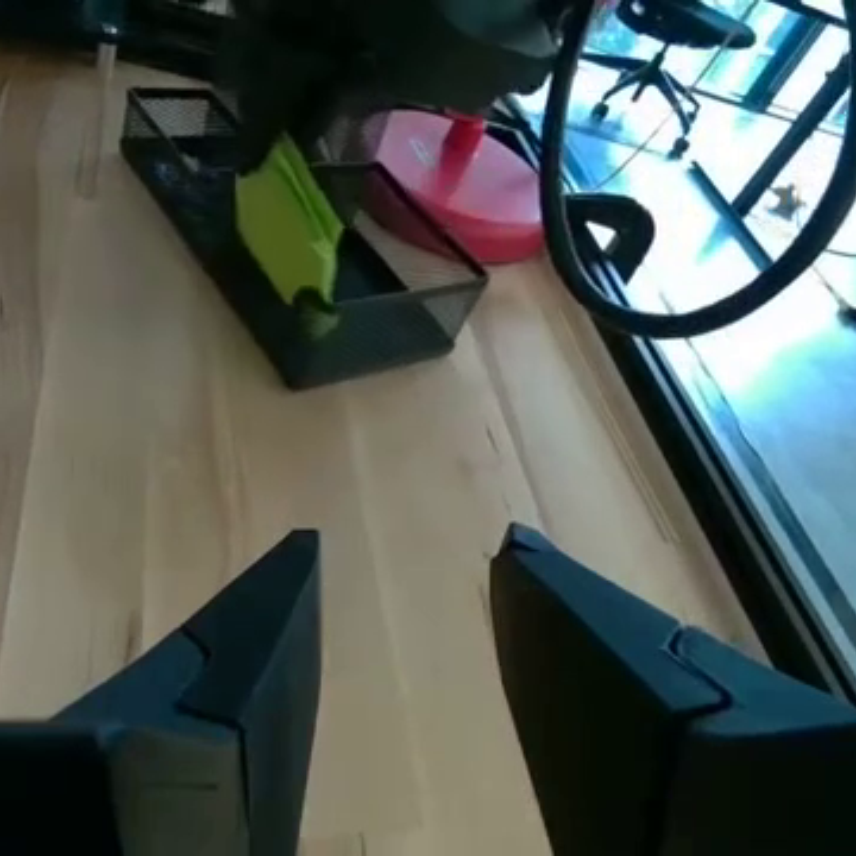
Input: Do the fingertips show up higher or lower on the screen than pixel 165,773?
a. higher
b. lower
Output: a.
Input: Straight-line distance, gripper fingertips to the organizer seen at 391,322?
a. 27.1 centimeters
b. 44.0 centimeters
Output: a.
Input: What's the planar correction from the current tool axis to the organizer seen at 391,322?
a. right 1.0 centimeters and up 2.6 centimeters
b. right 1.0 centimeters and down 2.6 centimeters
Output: b.
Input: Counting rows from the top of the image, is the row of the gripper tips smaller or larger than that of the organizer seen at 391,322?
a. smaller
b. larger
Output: b.
